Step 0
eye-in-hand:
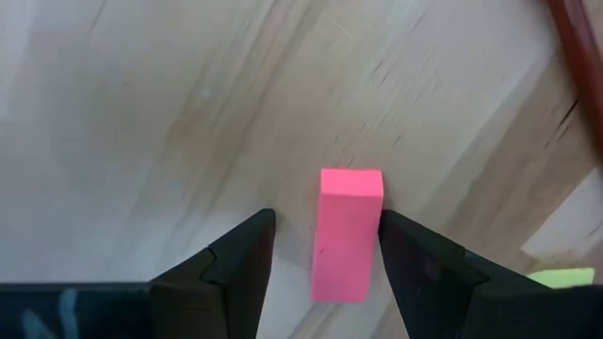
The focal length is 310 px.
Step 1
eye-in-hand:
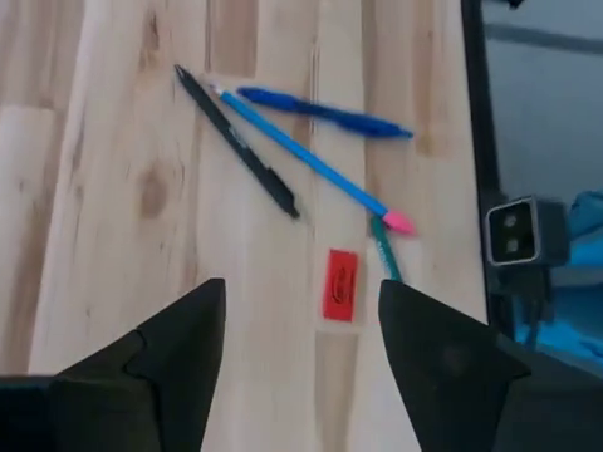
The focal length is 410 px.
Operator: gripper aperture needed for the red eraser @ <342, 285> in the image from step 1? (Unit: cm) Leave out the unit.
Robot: 2.2
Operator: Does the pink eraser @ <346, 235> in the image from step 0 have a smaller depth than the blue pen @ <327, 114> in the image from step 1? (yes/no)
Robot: Yes
